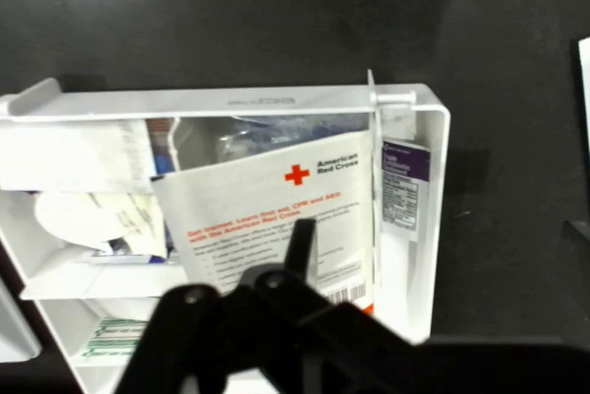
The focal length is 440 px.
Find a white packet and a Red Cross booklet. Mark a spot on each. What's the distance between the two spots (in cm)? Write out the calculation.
White packet: at (71, 159), depth ≈ 21.0 cm
Red Cross booklet: at (261, 195), depth ≈ 20.7 cm
Offset across the image ≈ 9.2 cm
Depth offset = 21.0 - 20.7 = 0.3 cm
Total distance = sqrt(offset across the image^2 + depth offset^2) = sqrt(9.2^2 + 0.3^2) = 9.2 cm
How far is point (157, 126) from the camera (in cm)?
20.2
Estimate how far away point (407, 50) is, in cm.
22.0
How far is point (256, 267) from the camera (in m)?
0.223
